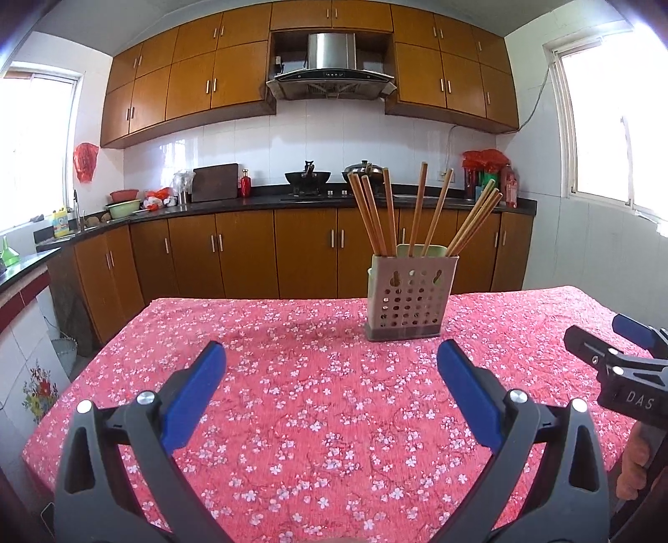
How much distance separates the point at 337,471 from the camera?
0.186 metres

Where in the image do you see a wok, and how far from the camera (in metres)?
(307, 178), 1.559 metres

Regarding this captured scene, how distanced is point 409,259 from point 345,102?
77.28 inches

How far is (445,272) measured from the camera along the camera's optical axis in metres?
0.361

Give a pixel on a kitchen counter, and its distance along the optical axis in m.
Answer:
(292, 201), 1.499 m

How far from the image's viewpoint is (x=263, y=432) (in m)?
0.227

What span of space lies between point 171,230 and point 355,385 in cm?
166.8

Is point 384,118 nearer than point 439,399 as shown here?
No

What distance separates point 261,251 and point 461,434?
1.493 m

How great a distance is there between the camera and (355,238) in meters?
1.551

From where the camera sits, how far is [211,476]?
16.3cm

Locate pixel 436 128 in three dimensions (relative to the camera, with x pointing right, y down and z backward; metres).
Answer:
(0.900, -1.255, -1.839)

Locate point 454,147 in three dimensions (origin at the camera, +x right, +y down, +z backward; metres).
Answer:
(1.083, -1.109, -1.896)

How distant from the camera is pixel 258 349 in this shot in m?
0.371

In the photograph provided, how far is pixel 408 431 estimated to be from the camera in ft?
0.748

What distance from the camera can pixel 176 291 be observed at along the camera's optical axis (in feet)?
5.315

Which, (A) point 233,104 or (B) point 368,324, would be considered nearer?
(B) point 368,324

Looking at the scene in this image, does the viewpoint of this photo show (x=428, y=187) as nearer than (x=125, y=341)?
No

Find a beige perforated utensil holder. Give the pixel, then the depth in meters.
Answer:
[411, 299], 0.376 meters

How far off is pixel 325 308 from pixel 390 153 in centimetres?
182.7

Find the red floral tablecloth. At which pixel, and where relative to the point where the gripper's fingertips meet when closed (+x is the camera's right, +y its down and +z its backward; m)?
(292, 397), offset (-0.048, 0.116, -0.151)
